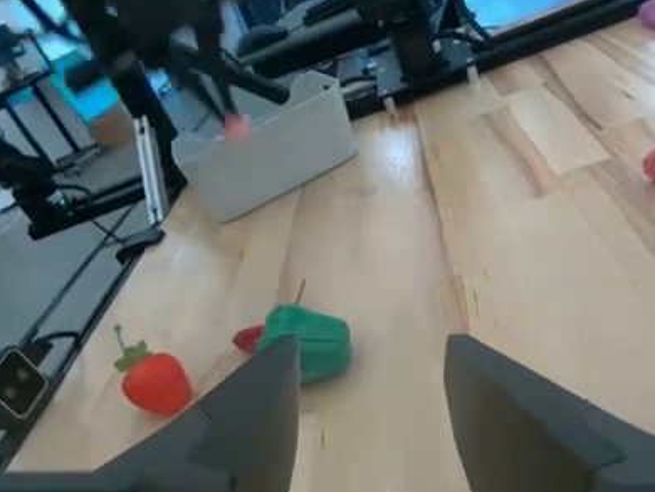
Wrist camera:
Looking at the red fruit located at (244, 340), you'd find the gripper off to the right in this shot.
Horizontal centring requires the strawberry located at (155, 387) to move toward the right.
